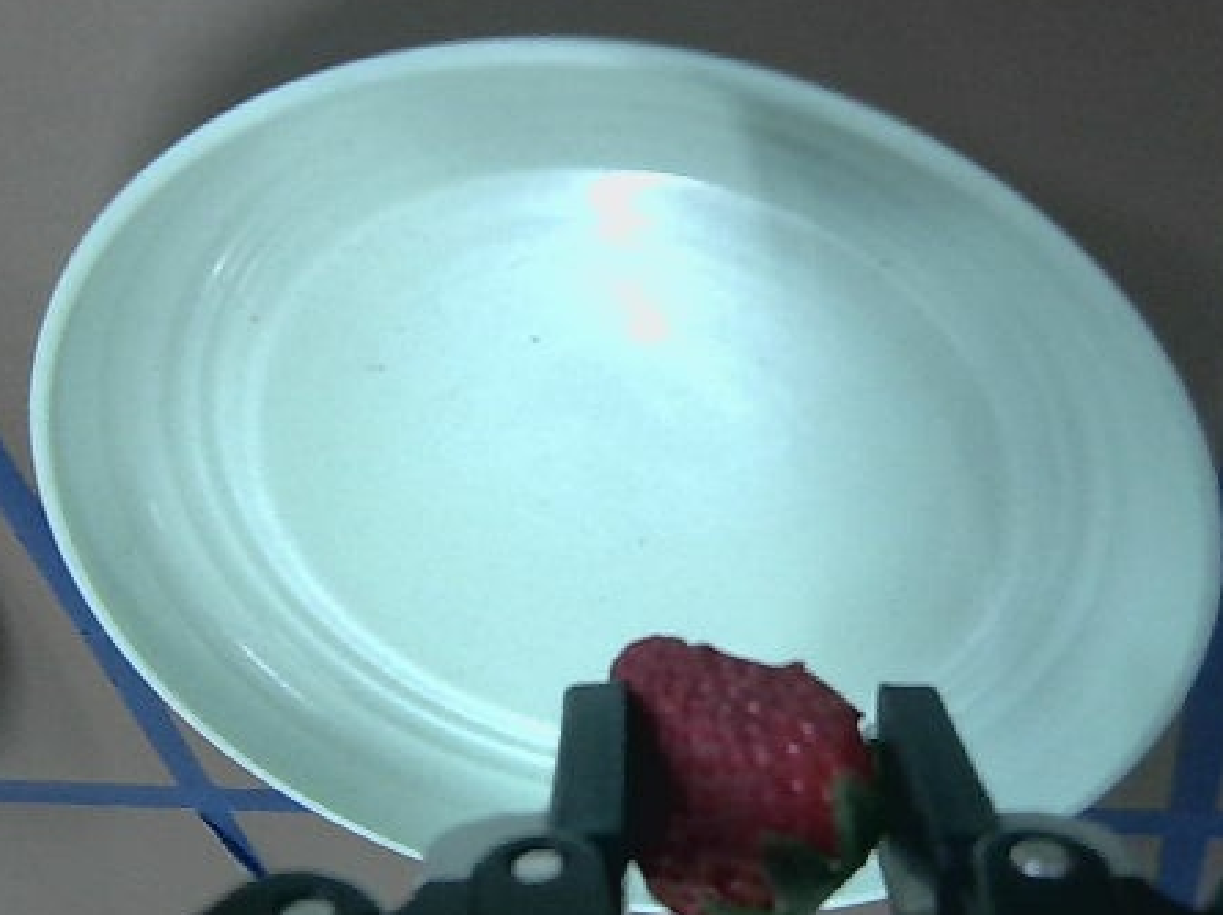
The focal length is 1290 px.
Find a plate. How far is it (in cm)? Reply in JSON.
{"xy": [482, 364], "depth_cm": 21.5}
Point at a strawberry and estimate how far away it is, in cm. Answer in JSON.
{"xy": [762, 817], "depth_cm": 13.5}
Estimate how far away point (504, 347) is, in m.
0.21
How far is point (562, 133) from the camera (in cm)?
17.7
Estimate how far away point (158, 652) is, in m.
0.25
